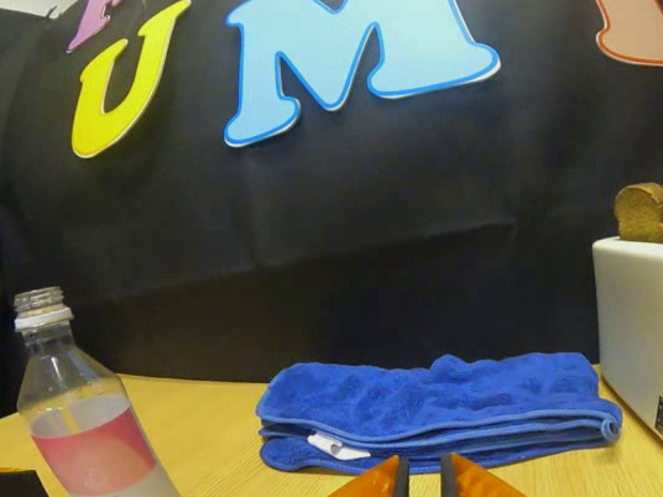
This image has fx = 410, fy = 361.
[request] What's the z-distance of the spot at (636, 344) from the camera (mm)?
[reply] About 231 millimeters.
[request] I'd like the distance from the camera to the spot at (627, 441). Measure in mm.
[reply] About 195 millimeters.
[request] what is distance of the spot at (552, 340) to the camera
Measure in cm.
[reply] About 37.8 centimeters.
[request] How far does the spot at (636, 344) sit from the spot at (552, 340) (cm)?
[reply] About 15.2 centimeters.
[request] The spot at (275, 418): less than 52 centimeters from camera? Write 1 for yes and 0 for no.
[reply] 1
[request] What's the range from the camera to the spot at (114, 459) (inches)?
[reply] About 4.9 inches.
